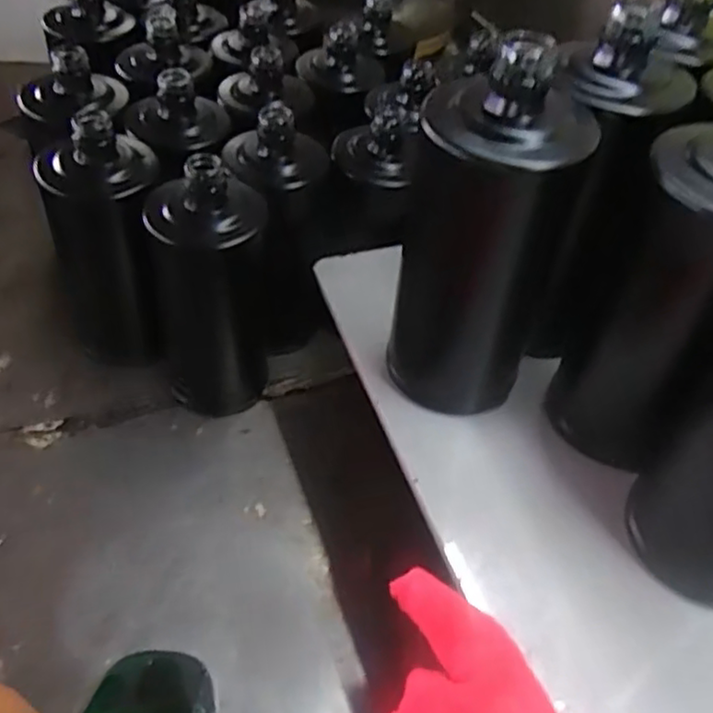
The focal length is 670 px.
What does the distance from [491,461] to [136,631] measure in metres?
0.234

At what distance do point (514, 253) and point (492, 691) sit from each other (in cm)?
21.8

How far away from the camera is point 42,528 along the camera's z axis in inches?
17.61

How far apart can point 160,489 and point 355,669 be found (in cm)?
18.2

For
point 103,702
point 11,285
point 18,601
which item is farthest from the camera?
point 11,285

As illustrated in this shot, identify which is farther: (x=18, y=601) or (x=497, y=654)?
(x=18, y=601)

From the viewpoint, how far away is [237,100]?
0.535 m

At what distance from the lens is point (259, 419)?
525mm

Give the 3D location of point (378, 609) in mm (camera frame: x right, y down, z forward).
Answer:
(14, 163, 431)

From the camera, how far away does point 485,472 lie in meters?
0.400

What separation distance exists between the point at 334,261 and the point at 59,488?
0.252 meters

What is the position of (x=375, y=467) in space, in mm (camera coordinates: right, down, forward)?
(14, 82, 493)

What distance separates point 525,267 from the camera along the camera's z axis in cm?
37.3

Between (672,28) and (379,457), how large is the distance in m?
0.327

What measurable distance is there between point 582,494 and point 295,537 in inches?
7.52

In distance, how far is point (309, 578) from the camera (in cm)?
43.6

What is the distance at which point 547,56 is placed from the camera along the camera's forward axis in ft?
0.905

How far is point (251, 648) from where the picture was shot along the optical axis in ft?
1.324

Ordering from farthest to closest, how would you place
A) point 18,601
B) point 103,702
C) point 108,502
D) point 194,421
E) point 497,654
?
1. point 194,421
2. point 108,502
3. point 18,601
4. point 103,702
5. point 497,654

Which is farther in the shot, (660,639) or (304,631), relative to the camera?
(304,631)

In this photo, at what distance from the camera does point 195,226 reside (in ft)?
1.367

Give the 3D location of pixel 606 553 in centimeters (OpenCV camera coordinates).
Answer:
(14.5, 11.4, 38.7)

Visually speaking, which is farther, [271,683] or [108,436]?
[108,436]
